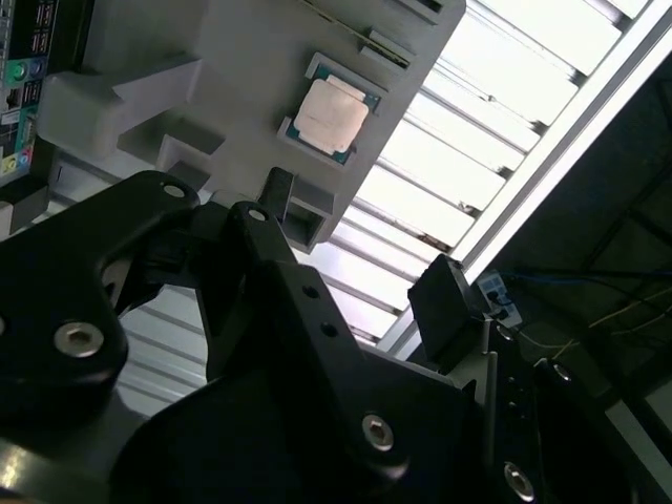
In this image, the depth of the surface at <372, 207> is roughly 34.7 cm.
Along the camera's viewing axis, the surface at <560, 372> is 10.8 cm out.
Between the surface at <401, 452> and the surface at <648, 85>, the one that comes first in depth is the surface at <401, 452>.
